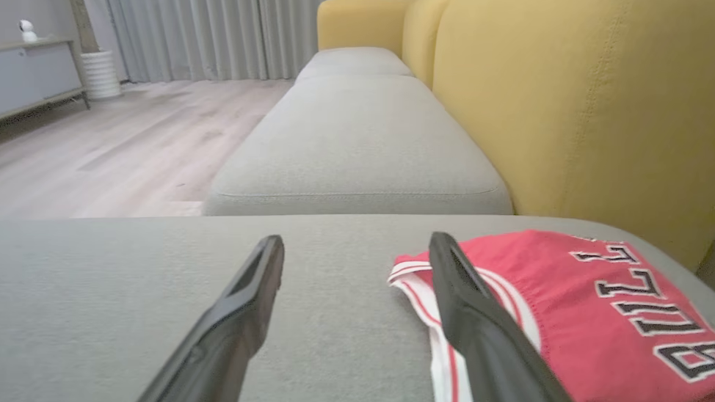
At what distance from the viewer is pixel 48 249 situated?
15.29 inches

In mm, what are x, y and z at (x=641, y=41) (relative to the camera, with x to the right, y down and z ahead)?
(353, -199, 451)

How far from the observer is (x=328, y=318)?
0.290 metres

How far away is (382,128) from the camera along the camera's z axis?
80.0 cm

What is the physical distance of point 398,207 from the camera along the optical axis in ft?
1.976

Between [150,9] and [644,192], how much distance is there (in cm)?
407.9

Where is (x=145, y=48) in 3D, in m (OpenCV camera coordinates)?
(-2.059, -1.490, 3.504)

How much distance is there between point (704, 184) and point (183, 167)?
168.6 cm

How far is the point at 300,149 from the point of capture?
0.708 m

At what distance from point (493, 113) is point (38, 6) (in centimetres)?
334.8

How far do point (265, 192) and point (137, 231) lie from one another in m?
0.221

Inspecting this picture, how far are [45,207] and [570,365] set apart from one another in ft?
5.549

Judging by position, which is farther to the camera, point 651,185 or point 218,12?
point 218,12

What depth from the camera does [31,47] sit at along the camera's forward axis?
7.137 feet

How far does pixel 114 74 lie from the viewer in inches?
118.38

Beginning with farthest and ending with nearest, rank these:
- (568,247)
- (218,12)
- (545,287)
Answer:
(218,12), (568,247), (545,287)

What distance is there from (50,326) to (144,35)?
4.017 m

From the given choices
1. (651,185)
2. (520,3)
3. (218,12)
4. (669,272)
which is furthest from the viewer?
(218,12)

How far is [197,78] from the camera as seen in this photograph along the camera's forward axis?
3678mm

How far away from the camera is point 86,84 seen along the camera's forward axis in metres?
2.804

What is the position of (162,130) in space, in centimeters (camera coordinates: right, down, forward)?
(-116.1, -42.2, 214.5)

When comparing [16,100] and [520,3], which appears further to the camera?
[16,100]

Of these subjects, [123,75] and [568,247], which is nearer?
[568,247]
